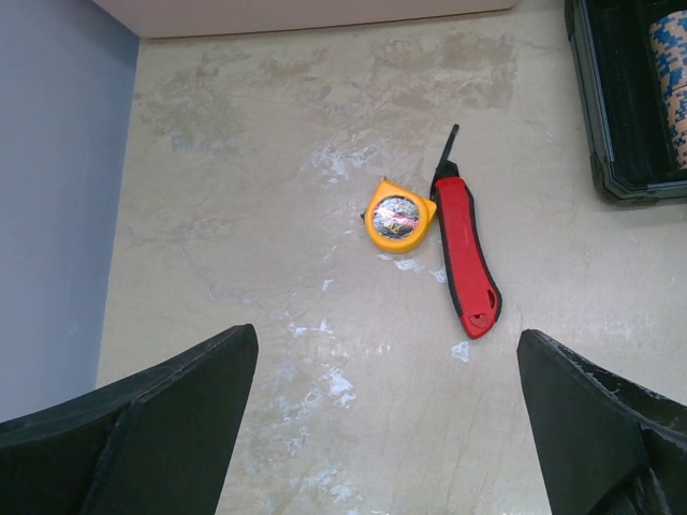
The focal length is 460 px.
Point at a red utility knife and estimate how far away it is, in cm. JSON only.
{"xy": [471, 284], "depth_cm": 38.9}
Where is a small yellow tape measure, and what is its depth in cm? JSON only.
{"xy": [398, 215], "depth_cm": 40.6}
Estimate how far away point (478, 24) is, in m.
0.456
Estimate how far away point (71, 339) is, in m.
0.428
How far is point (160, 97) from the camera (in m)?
0.476
